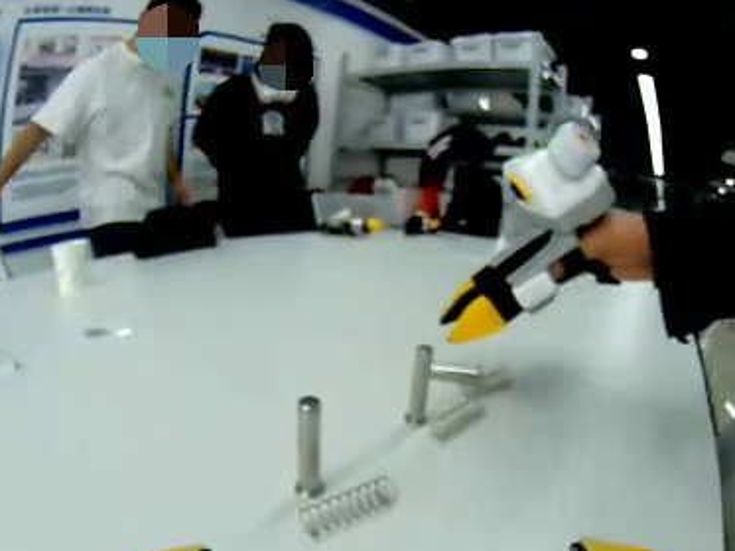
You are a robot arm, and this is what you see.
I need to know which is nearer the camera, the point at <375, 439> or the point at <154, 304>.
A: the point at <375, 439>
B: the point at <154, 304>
A
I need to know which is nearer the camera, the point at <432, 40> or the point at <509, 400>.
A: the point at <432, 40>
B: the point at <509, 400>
B
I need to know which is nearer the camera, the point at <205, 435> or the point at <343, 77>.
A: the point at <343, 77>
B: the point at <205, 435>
B
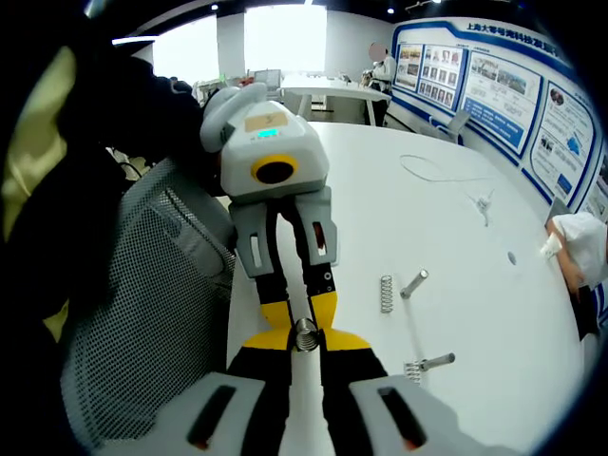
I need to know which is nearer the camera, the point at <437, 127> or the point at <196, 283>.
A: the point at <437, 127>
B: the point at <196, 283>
B
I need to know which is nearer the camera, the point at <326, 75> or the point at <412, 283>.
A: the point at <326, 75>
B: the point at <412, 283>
B
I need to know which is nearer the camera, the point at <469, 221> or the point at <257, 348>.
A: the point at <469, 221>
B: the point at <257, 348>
B
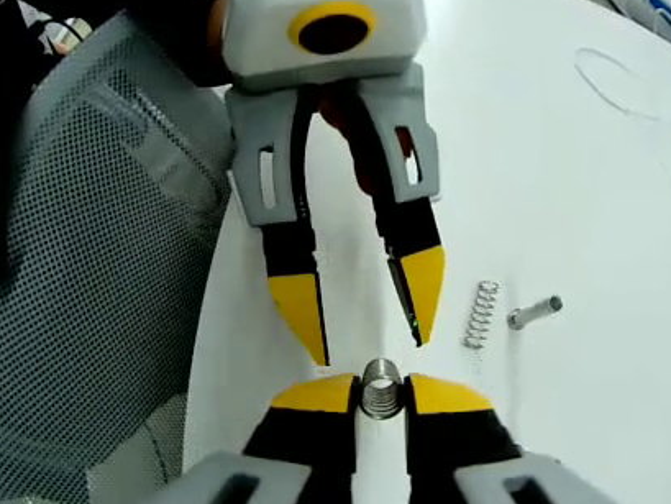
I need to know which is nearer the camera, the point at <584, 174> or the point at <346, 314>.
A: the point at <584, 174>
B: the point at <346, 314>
B
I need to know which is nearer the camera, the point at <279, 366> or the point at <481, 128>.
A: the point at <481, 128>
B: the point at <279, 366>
B
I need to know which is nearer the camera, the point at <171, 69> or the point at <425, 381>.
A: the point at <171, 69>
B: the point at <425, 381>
B
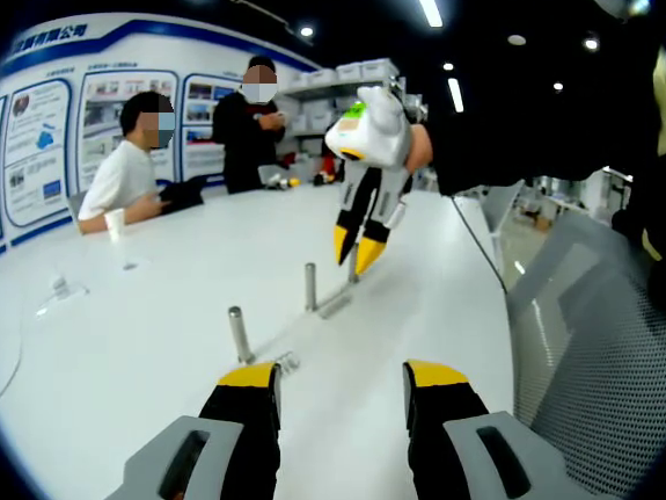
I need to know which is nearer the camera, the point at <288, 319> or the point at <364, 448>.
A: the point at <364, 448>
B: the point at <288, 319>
A
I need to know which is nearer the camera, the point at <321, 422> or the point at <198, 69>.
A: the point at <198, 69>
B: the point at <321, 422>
B
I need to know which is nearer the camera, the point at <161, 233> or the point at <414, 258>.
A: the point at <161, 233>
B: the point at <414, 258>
B
